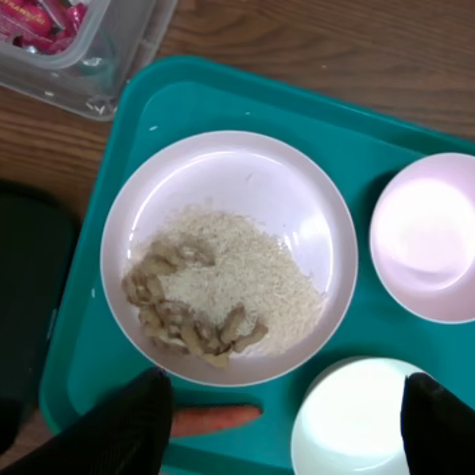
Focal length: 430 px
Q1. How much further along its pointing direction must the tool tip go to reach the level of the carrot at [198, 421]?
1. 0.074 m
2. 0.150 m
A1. 2

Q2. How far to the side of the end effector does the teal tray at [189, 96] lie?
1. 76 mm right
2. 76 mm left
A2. 2

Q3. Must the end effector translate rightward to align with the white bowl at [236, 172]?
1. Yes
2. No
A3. 2

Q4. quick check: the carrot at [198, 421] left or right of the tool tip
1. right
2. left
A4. 2

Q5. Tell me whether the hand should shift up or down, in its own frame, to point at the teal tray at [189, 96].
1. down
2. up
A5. 2

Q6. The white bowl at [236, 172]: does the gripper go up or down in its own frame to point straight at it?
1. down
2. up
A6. 1

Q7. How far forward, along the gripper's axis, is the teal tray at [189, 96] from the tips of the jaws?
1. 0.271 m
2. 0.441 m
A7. 1

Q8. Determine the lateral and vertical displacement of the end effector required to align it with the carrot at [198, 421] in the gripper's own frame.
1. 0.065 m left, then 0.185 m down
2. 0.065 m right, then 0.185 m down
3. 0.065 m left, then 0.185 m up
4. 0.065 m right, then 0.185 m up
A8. 1

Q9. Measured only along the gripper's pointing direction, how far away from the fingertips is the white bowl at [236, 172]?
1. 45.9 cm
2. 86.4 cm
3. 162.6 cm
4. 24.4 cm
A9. 4

